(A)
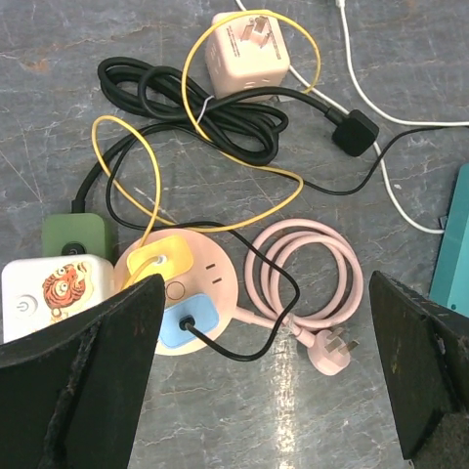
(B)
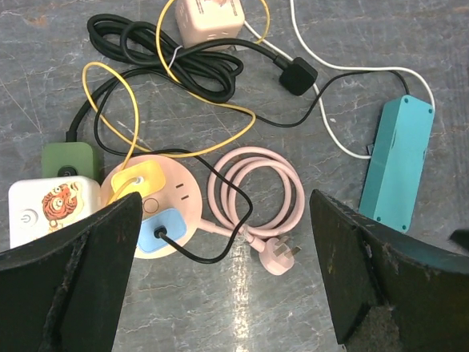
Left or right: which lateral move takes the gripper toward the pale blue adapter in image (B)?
right
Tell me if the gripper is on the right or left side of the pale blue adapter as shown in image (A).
left
